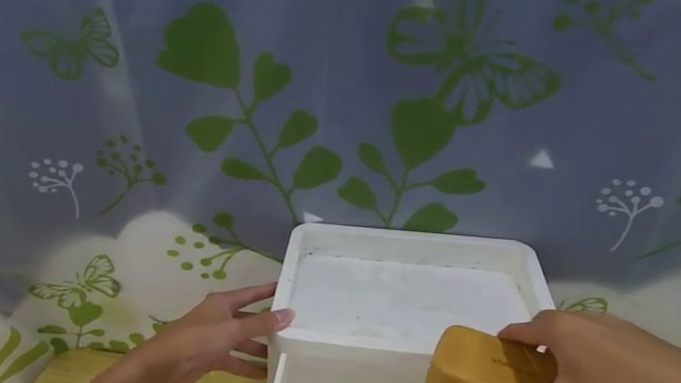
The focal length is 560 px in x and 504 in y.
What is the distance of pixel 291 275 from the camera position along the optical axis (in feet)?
1.83

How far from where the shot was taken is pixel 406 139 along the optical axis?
0.59 meters

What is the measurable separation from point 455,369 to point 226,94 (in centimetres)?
34.6

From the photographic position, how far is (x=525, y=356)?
427mm

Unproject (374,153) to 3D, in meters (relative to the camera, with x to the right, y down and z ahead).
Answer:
(0.034, -0.043, 0.596)

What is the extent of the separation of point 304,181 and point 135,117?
0.19 m

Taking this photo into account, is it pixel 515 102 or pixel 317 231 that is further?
pixel 317 231

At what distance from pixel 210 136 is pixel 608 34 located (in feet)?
1.23

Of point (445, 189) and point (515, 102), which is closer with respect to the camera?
point (515, 102)

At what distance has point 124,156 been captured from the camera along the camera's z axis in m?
0.61

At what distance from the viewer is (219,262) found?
67.3 cm

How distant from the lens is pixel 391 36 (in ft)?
1.75

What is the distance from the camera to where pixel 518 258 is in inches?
25.24

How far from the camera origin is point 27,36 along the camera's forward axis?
51.3cm

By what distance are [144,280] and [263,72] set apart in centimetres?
34.7

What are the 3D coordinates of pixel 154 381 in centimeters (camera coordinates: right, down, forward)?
(-14.6, 16.5, 41.6)

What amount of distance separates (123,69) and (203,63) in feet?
0.27

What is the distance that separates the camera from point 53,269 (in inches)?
26.54

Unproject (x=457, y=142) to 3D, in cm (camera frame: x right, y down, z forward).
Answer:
(11.7, -5.4, 58.4)

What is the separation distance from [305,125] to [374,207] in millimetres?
132
